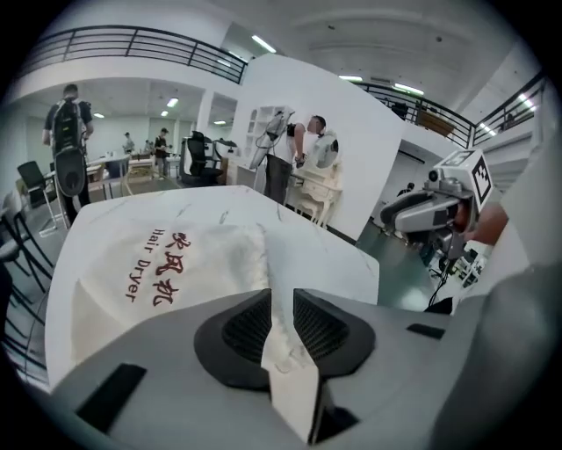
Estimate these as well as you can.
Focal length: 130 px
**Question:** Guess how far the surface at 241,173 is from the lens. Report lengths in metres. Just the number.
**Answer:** 2.60

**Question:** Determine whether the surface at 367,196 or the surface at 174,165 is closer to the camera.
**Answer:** surface at 367,196

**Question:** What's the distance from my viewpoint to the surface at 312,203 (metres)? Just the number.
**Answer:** 2.07

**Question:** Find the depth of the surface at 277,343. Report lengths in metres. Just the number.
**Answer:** 0.14

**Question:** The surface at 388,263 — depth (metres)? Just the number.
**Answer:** 1.87

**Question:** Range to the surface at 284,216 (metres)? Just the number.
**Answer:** 0.49

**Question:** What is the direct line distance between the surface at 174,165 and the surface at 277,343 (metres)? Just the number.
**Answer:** 4.15

